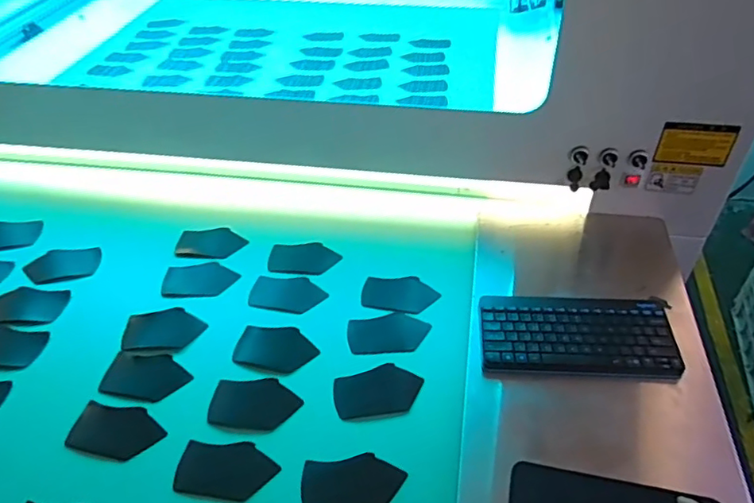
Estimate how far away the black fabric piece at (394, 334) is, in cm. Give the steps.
Edges: (346, 335), (429, 331)
Real size ~ 13.4 cm
Size in the image = sqrt((429 - 346)**2 + (335 - 331)**2) = 83 px
Focal length ~ 560 px
Depth = focal length * real size / size in the image = 560 * 13.4 / 83 = 90.4 cm
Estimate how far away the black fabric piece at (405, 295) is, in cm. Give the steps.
Edges: (362, 290), (439, 298)
Real size ~ 13.3 cm
Size in the image = sqrt((439 - 362)**2 + (298 - 290)**2) = 77 px
Depth = focal length * real size / size in the image = 560 * 13.3 / 77 = 96.7 cm
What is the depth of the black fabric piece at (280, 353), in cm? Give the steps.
Edges: (234, 350), (319, 352)
Real size ~ 13.3 cm
Size in the image = sqrt((319 - 234)**2 + (352 - 350)**2) = 85 px
Depth = focal length * real size / size in the image = 560 * 13.3 / 85 = 87.6 cm
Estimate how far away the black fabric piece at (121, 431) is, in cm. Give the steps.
Edges: (74, 423), (161, 440)
Real size ~ 12.2 cm
Size in the image = sqrt((161 - 74)**2 + (440 - 423)**2) = 89 px
Depth = focal length * real size / size in the image = 560 * 12.2 / 89 = 76.8 cm
